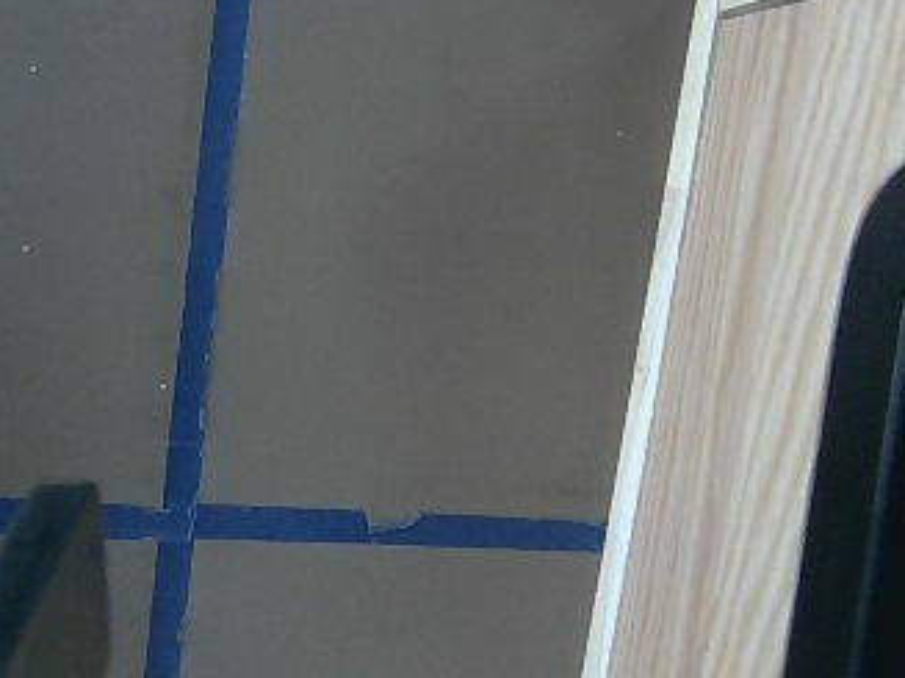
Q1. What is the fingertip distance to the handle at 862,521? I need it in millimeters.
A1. 45 millimeters away.

